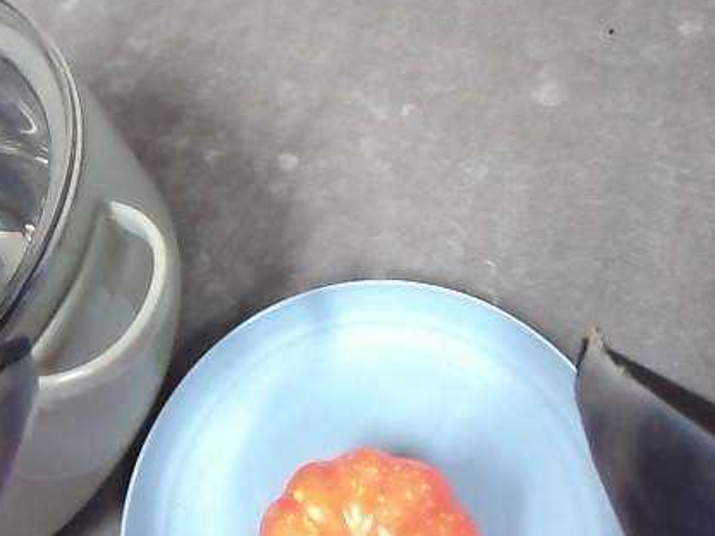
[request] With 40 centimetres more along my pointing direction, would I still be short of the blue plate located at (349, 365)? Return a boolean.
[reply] False
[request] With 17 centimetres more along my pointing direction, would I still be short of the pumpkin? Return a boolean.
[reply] False
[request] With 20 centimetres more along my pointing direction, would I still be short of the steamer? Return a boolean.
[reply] False
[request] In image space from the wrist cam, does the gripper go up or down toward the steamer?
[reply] Down
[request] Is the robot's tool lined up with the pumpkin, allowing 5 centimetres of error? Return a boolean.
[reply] False
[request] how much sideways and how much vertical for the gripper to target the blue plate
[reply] Right 1.9 centimetres, down 12.1 centimetres
